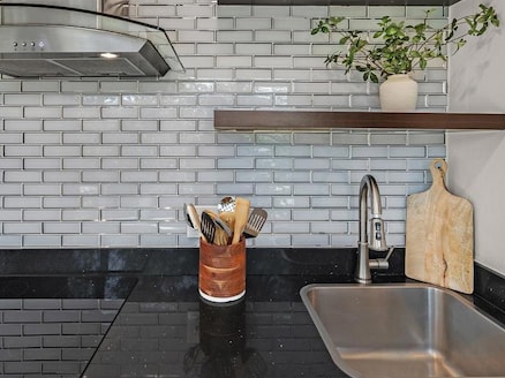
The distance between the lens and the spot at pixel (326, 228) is 1.82 metres.
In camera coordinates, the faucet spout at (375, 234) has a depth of 1.64 metres.
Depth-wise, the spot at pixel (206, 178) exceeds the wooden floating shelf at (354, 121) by 0.34 metres.
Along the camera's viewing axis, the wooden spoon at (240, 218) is 1.59 metres out.
